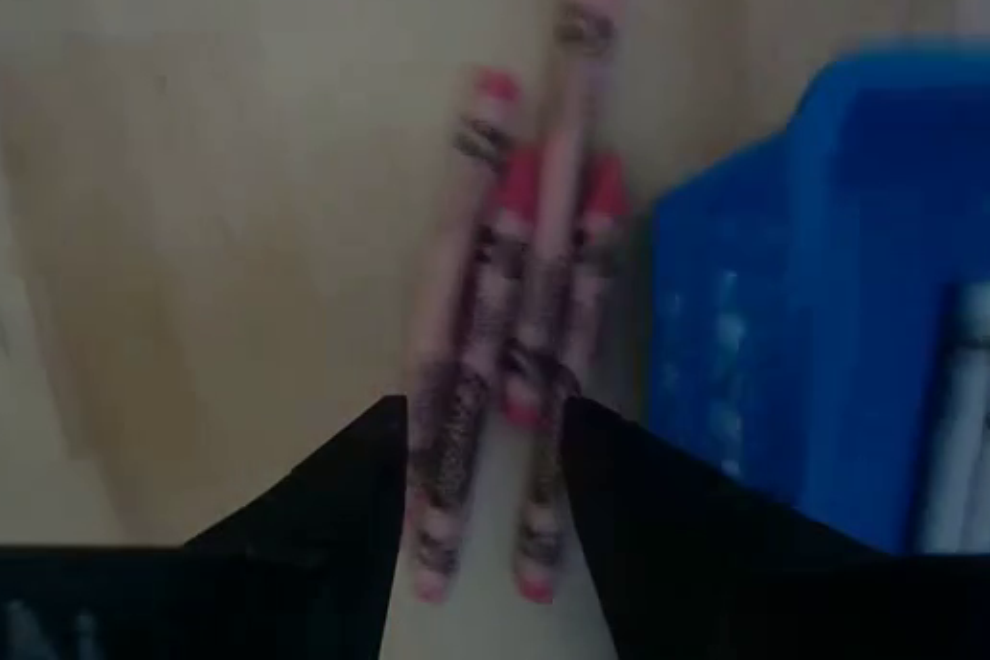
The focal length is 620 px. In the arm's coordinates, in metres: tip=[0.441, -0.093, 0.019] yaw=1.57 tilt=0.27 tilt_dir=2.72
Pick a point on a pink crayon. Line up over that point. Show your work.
Pink crayon: at (513, 217)
Where the gripper would land: (480, 412)
Gap right in the picture ≈ 0.005 m
Gap up in the picture ≈ 0.037 m
Picture right, in the arm's axes = (cos(yaw), sin(yaw)) = (cos(1.57), sin(1.57)) = (0.001, 1.000)
Picture up, in the arm's axes = (-sin(yaw), cos(yaw)) = (-1.000, 0.001)
Move = gap right * picture right + gap up * picture up = 0.005 * (0.001, 1.000) + 0.037 * (-1.000, 0.001) = (-0.037, 0.005) m
New position = tip + move = (0.441, -0.093) + (-0.037, 0.005) = (0.404, -0.088) m
Distance to move = sqrt((-0.037)^2 + 0.005^2) = 0.037 m
Lined up before moving (within 0.02 m)? 0.037 >= 0.02, so no
